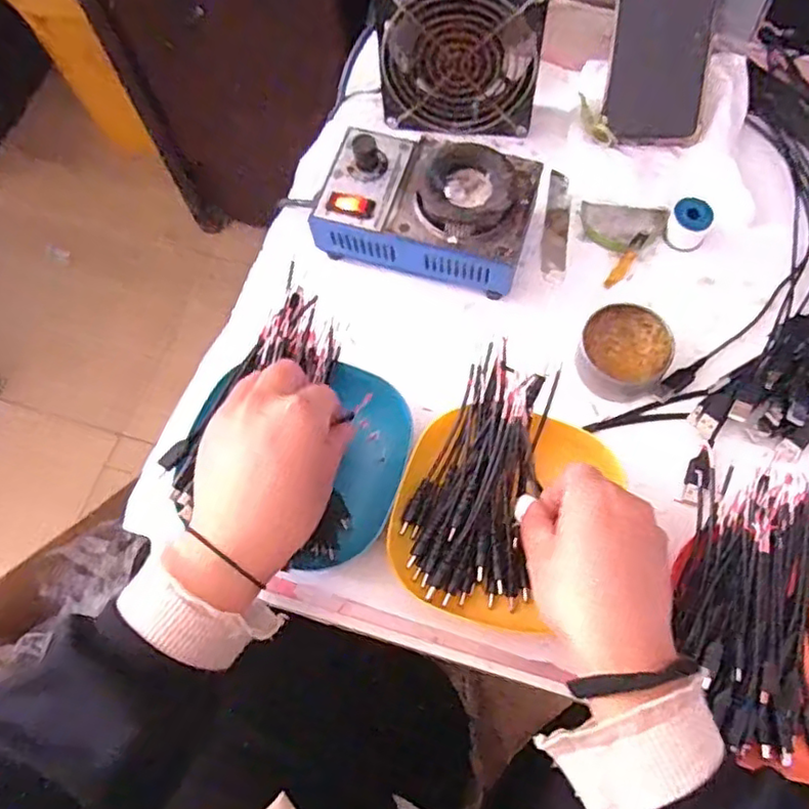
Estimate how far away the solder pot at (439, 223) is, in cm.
47.5
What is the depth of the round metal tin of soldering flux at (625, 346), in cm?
46.0
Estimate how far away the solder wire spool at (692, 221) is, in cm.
49.4
